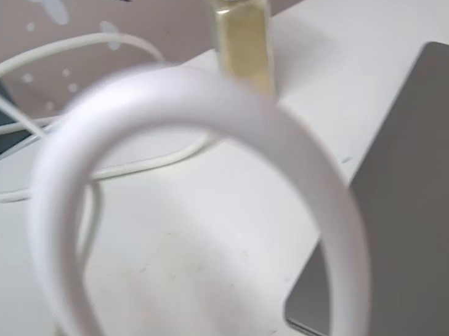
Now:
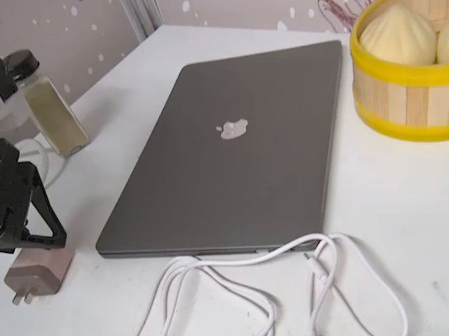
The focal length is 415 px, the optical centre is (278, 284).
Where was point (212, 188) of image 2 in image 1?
out of view
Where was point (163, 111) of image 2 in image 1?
[397, 105]
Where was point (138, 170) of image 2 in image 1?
[356, 194]
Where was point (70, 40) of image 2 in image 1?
out of view
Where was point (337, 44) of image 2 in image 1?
out of view
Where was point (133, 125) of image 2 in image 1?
[343, 104]
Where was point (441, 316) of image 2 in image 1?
out of view
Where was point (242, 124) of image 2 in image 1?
out of view
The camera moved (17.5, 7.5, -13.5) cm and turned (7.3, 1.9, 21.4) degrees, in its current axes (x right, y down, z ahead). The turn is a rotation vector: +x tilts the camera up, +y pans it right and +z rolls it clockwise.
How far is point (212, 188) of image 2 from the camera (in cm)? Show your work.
Same point in image 1: out of view, so can't triangulate
Estimated depth ≈ 39.2 cm
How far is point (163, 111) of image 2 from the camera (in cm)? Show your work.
Same point in image 1: (397, 105)
Lens distortion: small, but non-square pixels can throw off triangulation
Estimated depth ≈ 49.3 cm
